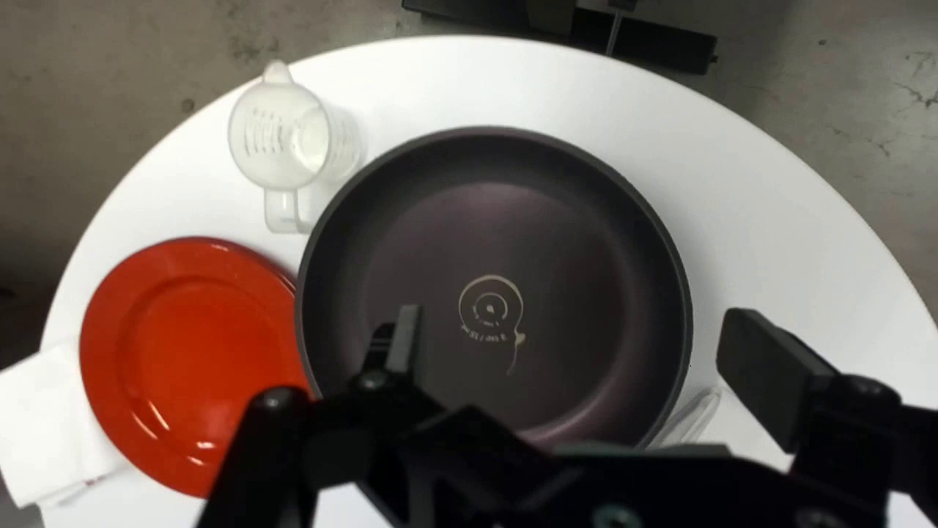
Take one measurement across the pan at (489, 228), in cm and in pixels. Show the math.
Real size ≈ 30.1 cm
Edge pixels: (310, 237), (691, 325)
Apparent size = √((691 - 310)² + (325 - 237)²) = 391 px
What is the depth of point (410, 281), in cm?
48.4
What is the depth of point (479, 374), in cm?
48.9
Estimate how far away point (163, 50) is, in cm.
131.4
